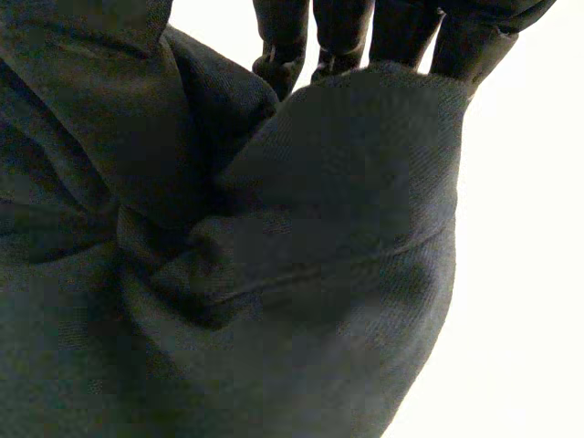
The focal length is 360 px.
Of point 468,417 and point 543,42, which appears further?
point 543,42

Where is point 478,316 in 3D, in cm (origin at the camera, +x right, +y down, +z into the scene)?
(24.0, 12.7, 45.3)

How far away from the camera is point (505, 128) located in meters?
0.561

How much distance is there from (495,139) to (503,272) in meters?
0.210

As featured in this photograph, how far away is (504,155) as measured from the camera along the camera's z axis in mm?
542

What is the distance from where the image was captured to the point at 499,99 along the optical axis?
0.580 metres

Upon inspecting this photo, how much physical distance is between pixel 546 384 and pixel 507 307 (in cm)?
9.6

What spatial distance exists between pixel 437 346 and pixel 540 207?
26.2 cm

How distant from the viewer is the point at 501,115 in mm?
569

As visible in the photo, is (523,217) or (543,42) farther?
(543,42)

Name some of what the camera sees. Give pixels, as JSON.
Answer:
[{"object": "dark cloth", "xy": [300, 274]}]

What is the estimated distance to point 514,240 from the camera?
49.4cm

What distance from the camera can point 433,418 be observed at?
40.6 cm

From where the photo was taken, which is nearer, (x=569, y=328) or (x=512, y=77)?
(x=569, y=328)

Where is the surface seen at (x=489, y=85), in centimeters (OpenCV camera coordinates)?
(33.1, -21.6, 58.7)

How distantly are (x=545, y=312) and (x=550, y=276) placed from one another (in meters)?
0.051

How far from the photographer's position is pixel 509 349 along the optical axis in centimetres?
44.1

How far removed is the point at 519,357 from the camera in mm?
439
